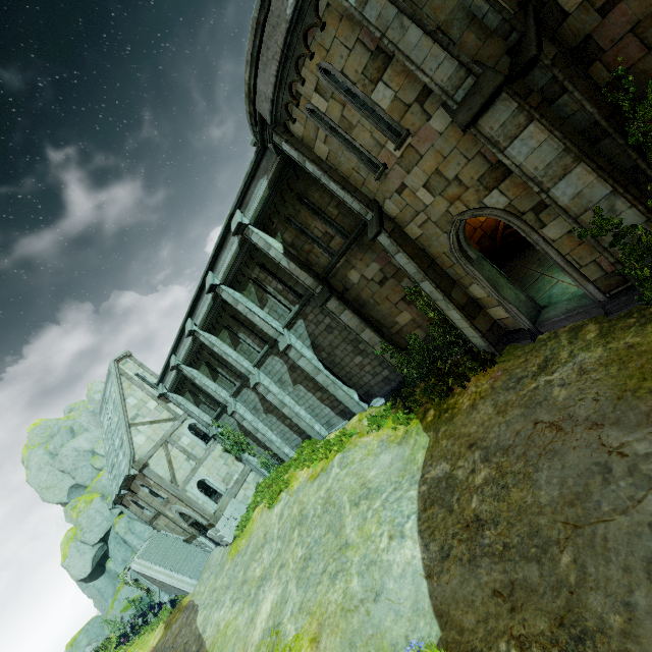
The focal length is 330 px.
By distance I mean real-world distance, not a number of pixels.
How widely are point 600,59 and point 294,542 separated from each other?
50.3ft

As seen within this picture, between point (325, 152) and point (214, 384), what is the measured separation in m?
15.6

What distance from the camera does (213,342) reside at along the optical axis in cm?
1767

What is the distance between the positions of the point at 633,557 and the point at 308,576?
8.35 metres

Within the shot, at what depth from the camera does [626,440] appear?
210 inches

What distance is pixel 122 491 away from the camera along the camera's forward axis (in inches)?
853

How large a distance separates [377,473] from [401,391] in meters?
3.82

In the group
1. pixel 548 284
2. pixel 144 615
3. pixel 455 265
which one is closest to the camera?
pixel 455 265

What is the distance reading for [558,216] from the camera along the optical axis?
710 cm

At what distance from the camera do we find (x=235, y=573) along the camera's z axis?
52.7 feet

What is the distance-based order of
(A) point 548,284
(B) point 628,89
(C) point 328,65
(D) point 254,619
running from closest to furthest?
(B) point 628,89 < (C) point 328,65 < (A) point 548,284 < (D) point 254,619

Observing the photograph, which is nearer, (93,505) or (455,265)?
(455,265)

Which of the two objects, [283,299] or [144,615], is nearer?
[283,299]

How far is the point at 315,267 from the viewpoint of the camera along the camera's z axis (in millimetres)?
13531

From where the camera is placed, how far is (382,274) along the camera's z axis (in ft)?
40.8

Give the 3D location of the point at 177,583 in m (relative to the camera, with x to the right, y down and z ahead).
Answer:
(-9.50, 16.48, 20.89)

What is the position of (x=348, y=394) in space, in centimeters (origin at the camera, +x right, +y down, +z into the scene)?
(108, 325, 1543)

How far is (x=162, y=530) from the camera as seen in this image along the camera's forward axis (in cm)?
2461

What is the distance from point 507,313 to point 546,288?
2123mm

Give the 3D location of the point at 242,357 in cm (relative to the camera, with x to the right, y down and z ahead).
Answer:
(-460, 172, 1808)

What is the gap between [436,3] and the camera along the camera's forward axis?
20.4 feet

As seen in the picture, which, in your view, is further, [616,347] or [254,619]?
[254,619]

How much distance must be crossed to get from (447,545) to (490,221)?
538 inches
